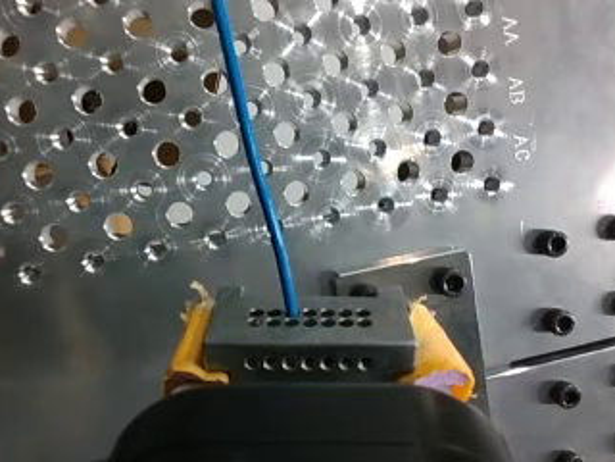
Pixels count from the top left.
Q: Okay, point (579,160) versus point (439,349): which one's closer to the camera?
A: point (439,349)
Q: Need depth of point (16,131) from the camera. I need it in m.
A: 0.180 m
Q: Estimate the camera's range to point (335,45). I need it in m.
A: 0.193 m
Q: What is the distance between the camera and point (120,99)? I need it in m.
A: 0.184 m
